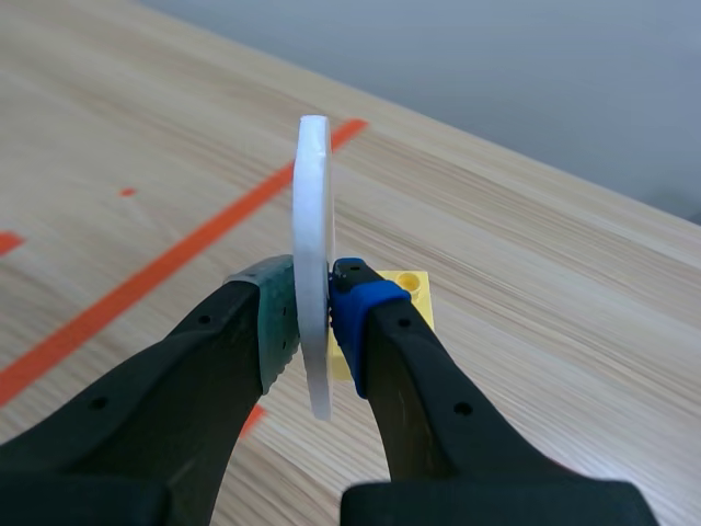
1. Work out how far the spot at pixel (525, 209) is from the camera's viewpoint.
40.0 cm
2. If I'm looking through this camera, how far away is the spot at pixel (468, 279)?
33.0 cm
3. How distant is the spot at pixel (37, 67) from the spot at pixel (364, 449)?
52.3 cm
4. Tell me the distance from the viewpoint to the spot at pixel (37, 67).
46.0 cm
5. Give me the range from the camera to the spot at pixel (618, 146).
115.8 cm
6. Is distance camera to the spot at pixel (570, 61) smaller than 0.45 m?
no
